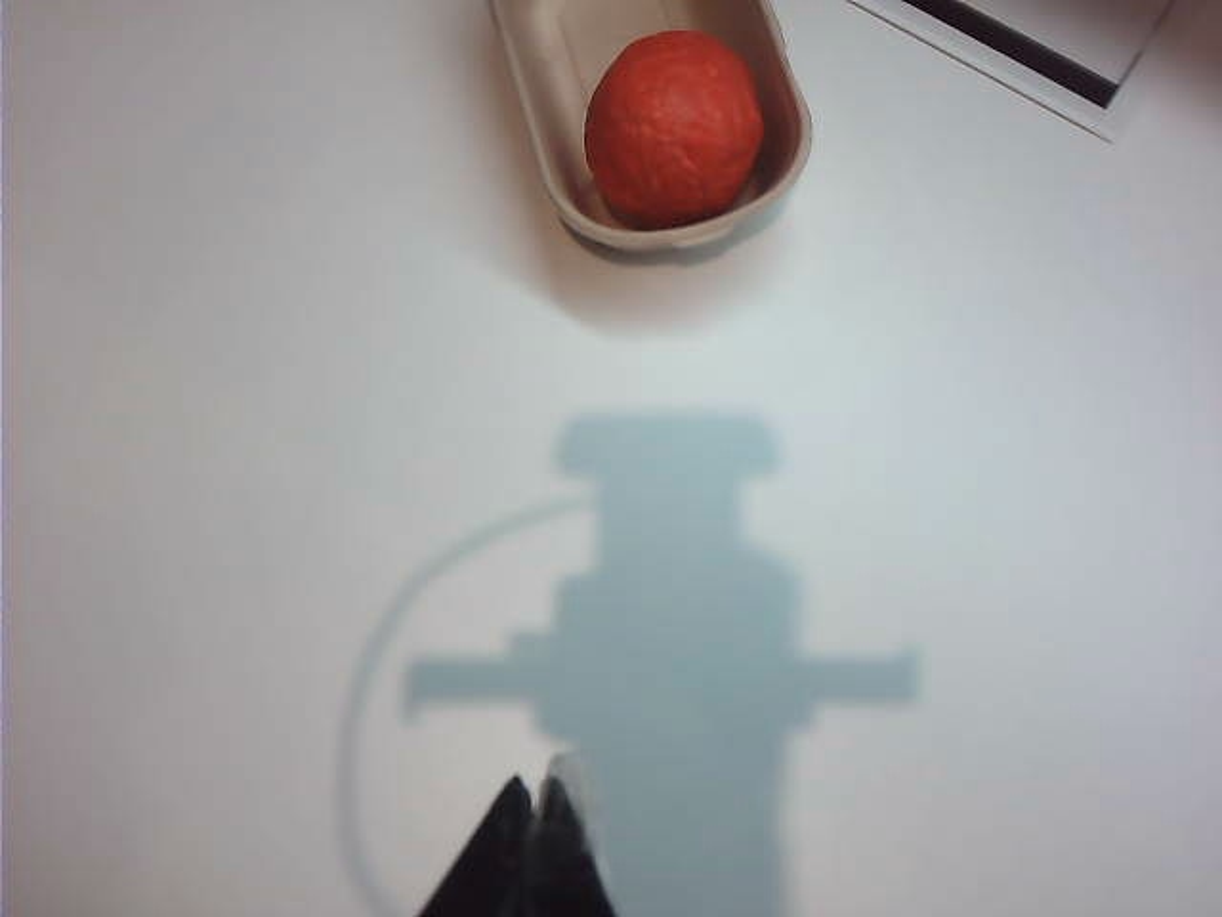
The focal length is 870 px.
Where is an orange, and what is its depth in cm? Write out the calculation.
Position in the image: (673, 119)
Edges: (586, 150), (758, 107)
Size in the image = √((758 − 586)² + (150 − 107)²) = 177 px
True size ≈ 7.1 cm
Depth = focal length × true size / size in the image = 870 × 7.1 / 177 = 34.9 cm
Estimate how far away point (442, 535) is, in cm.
37.1
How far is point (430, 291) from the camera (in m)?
0.394
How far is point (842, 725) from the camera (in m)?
0.351
